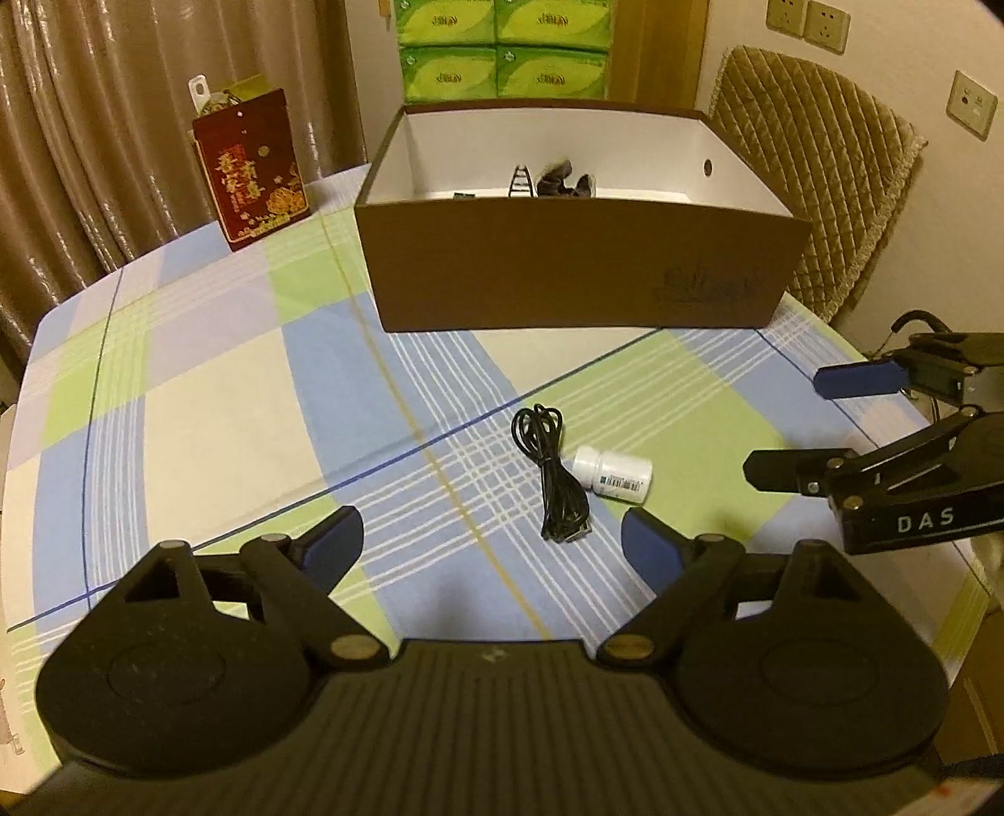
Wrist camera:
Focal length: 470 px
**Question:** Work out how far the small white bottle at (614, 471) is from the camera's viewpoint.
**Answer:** 26.3 centimetres

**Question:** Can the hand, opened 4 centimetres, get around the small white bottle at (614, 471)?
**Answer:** yes

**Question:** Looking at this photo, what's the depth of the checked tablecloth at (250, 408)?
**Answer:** 32.4 centimetres

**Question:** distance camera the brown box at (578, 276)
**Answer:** 32.5 centimetres

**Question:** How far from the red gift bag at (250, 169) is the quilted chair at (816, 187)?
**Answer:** 85.8 centimetres

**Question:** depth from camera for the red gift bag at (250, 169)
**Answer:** 39.9 centimetres

